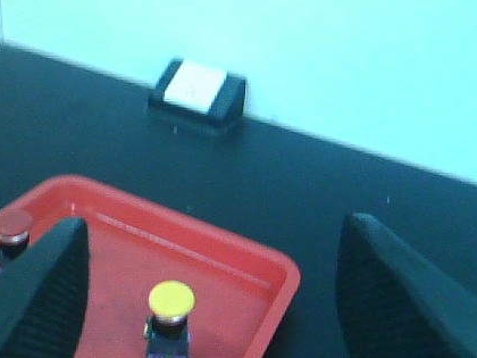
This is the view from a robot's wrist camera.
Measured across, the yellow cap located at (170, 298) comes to 4 cm.
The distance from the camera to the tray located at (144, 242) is 65 cm.
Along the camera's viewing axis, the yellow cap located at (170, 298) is 47 cm out.
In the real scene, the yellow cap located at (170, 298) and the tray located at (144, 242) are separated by 18 cm, point to point.
